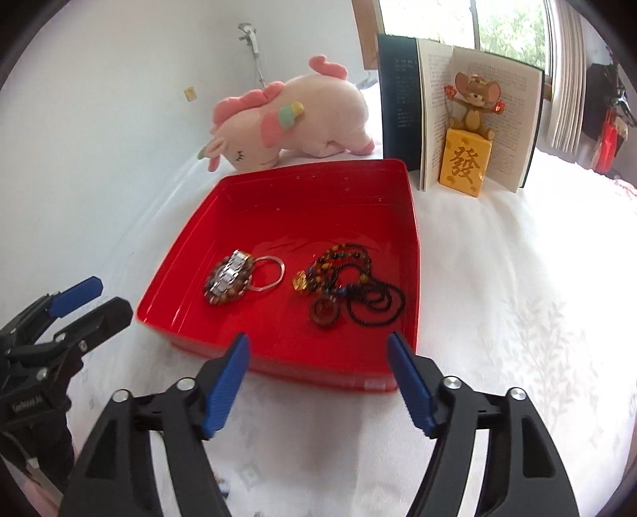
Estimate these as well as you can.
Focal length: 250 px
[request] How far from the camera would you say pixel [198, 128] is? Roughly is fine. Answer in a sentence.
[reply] Measured from the camera, pixel [198, 128] is 121 centimeters away.
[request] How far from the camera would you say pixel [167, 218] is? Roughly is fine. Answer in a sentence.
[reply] Measured from the camera, pixel [167, 218] is 43 centimeters away.
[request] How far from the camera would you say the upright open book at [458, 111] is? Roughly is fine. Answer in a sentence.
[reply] Measured from the camera, the upright open book at [458, 111] is 24 centimeters away.
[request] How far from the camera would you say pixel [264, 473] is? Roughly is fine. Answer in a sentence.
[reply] Measured from the camera, pixel [264, 473] is 15 centimeters away.
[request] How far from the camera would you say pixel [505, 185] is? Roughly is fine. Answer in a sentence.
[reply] Measured from the camera, pixel [505, 185] is 28 centimeters away.
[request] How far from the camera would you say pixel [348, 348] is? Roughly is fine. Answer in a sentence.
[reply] Measured from the camera, pixel [348, 348] is 20 centimeters away.
